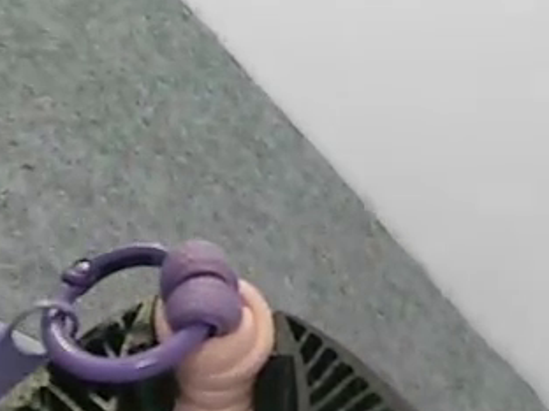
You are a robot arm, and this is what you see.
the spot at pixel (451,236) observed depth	51.2 cm
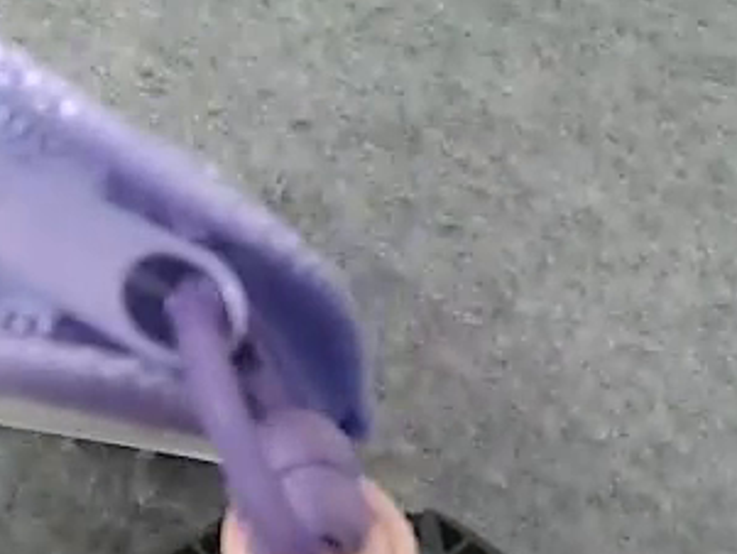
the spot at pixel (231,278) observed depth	10.7 cm
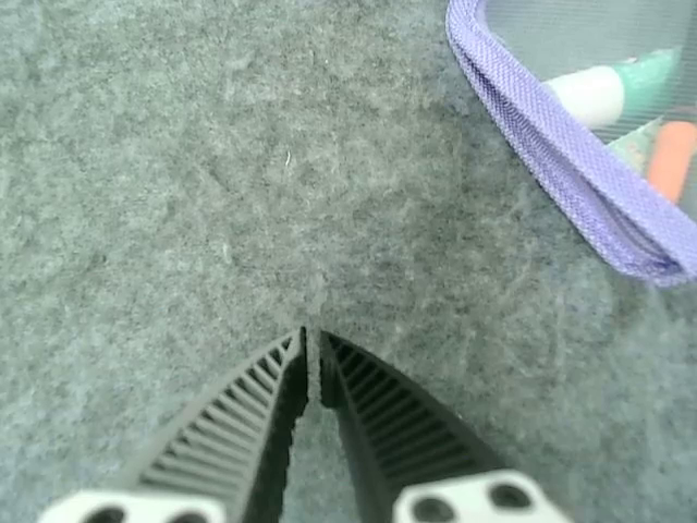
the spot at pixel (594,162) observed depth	13.9 cm
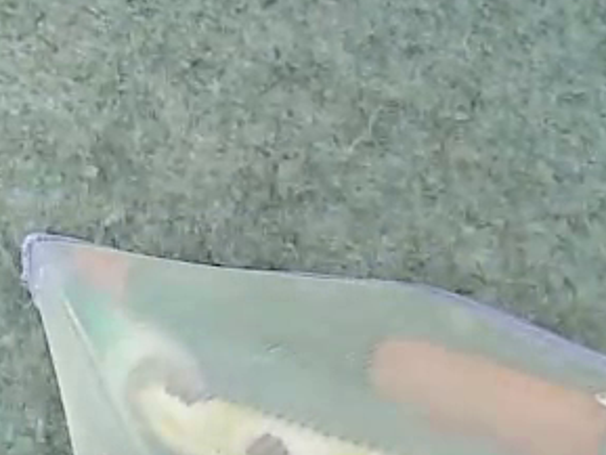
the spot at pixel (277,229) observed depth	30.8 cm
